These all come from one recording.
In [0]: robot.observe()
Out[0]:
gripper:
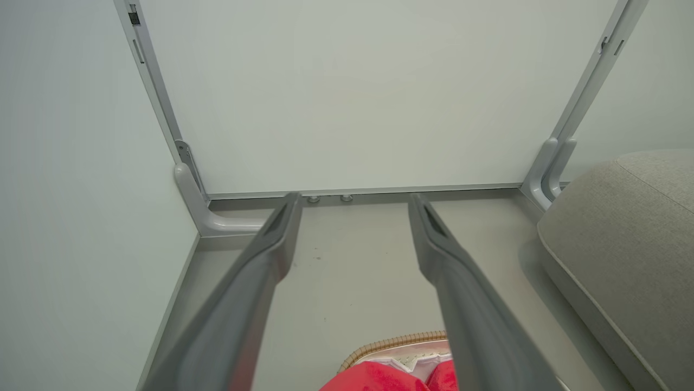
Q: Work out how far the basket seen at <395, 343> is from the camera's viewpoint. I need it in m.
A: approx. 0.370m
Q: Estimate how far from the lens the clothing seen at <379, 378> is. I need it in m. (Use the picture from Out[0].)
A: approx. 0.326m
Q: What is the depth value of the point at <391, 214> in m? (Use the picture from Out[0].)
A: approx. 0.798m
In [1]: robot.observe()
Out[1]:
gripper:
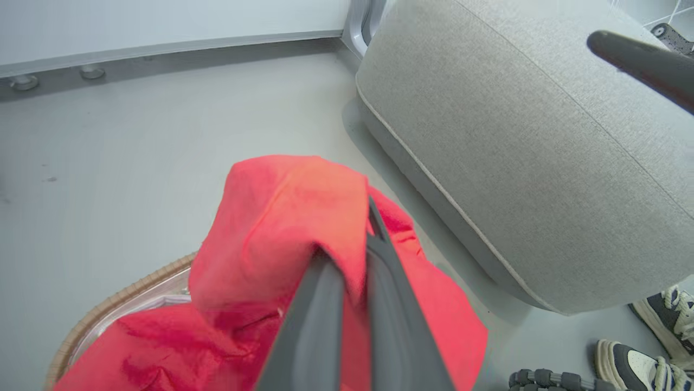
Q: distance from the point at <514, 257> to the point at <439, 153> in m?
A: approx. 0.196m
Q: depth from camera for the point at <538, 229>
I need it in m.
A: approx. 0.359m
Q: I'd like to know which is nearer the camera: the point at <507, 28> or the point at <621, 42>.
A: the point at <621, 42>
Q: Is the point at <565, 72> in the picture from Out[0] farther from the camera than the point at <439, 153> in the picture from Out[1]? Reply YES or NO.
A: YES
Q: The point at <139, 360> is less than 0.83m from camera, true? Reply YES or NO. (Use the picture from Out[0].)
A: YES
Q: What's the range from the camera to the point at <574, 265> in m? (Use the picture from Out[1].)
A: approx. 0.342m
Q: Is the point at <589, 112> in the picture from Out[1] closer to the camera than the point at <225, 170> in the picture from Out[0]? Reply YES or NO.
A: YES
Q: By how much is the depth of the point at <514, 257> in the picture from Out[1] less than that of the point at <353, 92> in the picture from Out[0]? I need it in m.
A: 0.179m
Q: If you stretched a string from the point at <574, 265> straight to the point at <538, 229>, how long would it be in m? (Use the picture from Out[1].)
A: approx. 0.063m
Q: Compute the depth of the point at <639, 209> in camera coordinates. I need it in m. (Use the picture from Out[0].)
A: approx. 0.409m
